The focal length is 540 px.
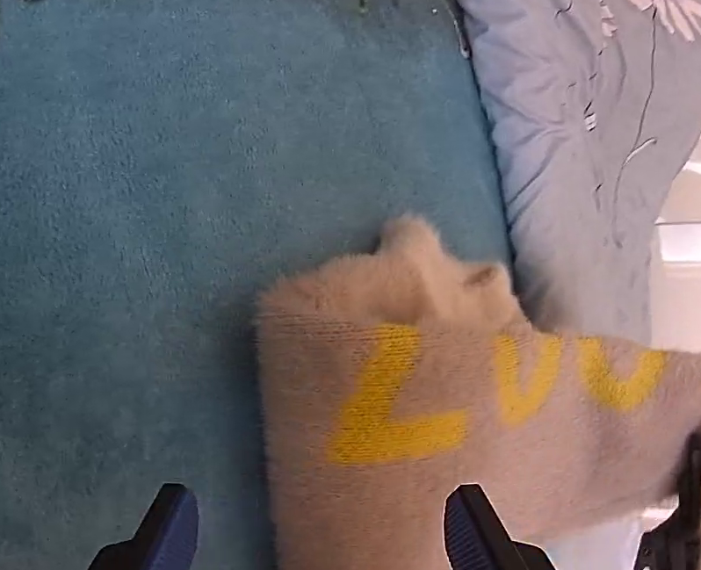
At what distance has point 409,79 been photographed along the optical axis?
1.087ft

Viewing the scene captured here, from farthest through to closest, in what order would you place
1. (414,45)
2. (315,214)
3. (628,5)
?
1. (628,5)
2. (414,45)
3. (315,214)

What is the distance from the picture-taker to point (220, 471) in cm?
18.1

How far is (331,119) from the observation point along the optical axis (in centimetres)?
25.6

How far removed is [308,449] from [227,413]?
32mm

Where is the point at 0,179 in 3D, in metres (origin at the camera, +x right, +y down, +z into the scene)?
(-0.093, -0.031, 0.123)

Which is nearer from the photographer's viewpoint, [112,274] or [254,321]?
[112,274]

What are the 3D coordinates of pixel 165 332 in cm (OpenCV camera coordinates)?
(-6.0, 1.5, 16.8)

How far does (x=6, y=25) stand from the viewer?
0.401ft

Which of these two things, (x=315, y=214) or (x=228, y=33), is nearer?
(x=228, y=33)

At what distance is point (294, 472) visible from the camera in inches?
7.28

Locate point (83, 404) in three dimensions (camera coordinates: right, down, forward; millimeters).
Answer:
(-77, 33, 139)

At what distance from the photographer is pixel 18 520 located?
0.380 feet

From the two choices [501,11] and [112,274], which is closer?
[112,274]

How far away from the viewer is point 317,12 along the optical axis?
256 millimetres

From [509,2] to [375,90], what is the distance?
20.1 cm

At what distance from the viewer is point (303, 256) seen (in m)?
0.231

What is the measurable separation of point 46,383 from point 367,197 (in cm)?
18.7

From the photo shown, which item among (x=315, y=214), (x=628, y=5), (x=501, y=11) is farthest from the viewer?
(x=628, y=5)

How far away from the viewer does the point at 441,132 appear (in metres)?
0.363

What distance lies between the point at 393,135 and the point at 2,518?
0.271 meters

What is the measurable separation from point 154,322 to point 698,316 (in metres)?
1.815

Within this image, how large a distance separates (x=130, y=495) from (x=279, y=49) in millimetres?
193
